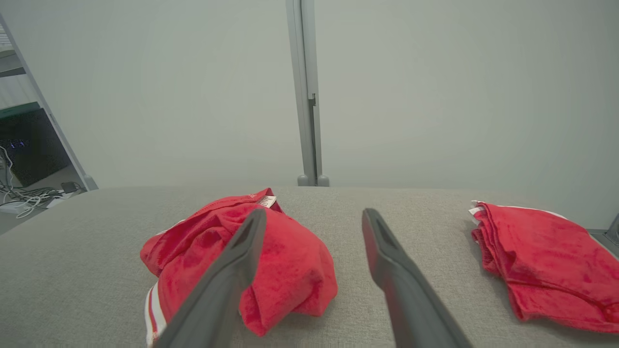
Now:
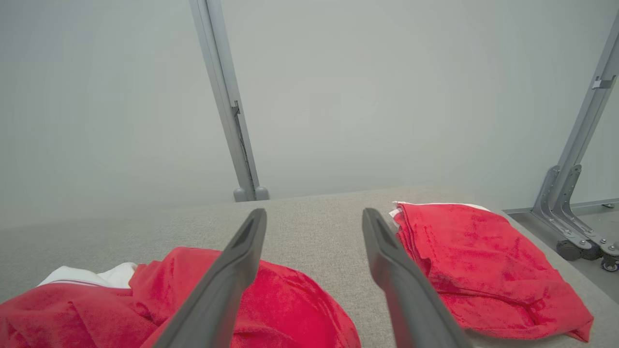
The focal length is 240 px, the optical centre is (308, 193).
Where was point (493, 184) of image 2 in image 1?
[568, 200]
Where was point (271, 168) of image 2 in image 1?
[335, 159]
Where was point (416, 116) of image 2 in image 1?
[492, 120]
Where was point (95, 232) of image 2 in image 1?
[198, 197]
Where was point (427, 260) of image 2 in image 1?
[511, 253]
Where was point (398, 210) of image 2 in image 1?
[479, 208]
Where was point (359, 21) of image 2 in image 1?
[445, 21]
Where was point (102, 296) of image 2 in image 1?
hidden
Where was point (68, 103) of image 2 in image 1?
[169, 86]
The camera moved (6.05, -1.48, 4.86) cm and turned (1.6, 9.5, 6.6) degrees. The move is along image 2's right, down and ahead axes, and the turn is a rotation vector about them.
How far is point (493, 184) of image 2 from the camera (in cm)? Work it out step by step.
Same point in image 1: (568, 200)
Lens distortion: too large to triangulate
Estimated depth: about 77.1 cm
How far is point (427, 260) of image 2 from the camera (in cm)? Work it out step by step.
Same point in image 1: (511, 253)
Lens distortion: too large to triangulate
Estimated depth: about 21.2 cm
